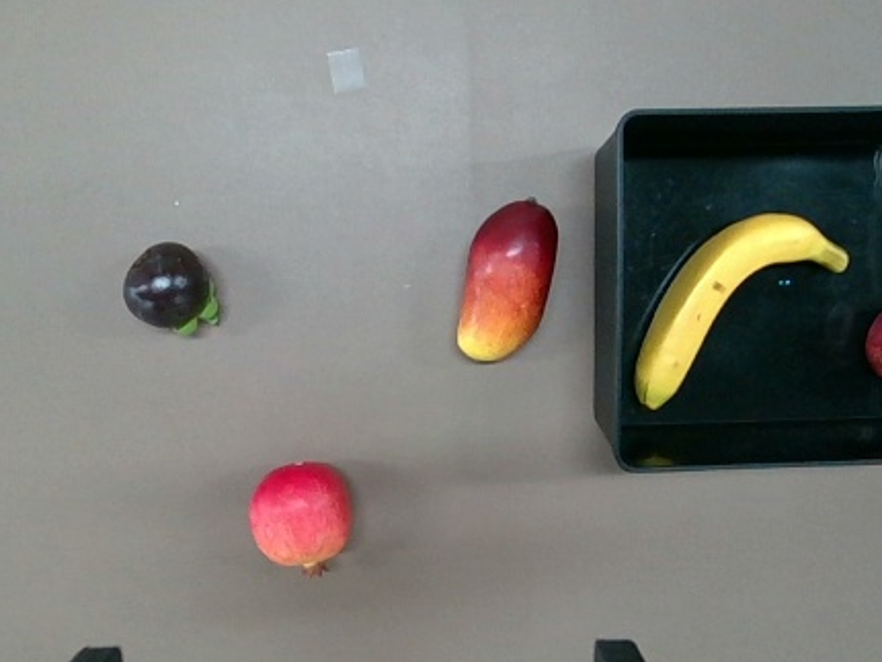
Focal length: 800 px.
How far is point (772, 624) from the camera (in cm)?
66.7
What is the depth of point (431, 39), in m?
0.593
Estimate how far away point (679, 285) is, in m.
0.604
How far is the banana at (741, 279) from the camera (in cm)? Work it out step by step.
Actual size ≈ 15.9 cm
Edges: (638, 357), (813, 227)
Size in the image = √((813 − 638)² + (357 − 227)²) = 218 px
Distance = focal length × actual size / size in the image = 800 × 15.9 / 218 = 58.3 cm
